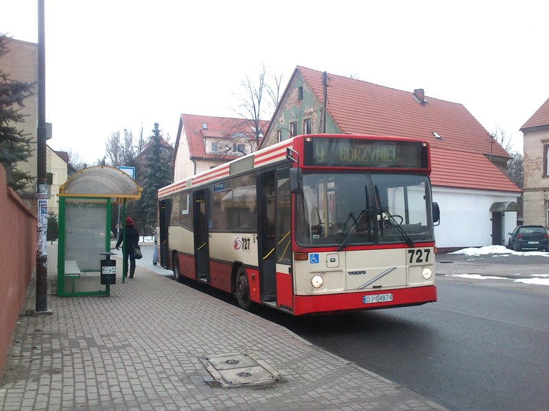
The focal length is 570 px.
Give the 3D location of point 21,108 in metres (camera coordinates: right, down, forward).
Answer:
(-6.87, -2.64, 15.55)

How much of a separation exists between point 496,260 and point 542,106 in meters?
18.1

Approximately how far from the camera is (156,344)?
7.51 metres

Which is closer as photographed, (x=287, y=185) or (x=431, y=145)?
(x=287, y=185)

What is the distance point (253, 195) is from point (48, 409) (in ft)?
19.7

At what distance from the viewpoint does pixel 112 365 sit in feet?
21.1

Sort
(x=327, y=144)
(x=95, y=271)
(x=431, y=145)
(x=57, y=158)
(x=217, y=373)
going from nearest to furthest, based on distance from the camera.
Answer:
1. (x=217, y=373)
2. (x=327, y=144)
3. (x=95, y=271)
4. (x=431, y=145)
5. (x=57, y=158)

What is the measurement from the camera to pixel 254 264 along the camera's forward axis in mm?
10352

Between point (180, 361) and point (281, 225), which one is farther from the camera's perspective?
point (281, 225)

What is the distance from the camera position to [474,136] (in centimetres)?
4194

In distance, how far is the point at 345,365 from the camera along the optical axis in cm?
664

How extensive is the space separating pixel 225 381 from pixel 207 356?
1.09 m

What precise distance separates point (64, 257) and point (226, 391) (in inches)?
330

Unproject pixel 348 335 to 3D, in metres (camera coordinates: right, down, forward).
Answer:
(1.16, 2.03, 8.93)

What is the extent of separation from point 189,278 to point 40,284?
7453 millimetres

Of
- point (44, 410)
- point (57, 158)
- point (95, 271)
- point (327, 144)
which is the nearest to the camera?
point (44, 410)

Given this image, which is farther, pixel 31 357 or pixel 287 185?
pixel 287 185

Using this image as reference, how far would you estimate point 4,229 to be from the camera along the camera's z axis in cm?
640

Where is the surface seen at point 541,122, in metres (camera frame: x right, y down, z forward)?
(17.54, -5.43, 37.53)

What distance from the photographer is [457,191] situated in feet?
105

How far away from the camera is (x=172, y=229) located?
17516 millimetres

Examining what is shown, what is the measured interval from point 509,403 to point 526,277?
13.2 metres

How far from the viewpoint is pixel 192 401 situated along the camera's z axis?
5293 mm
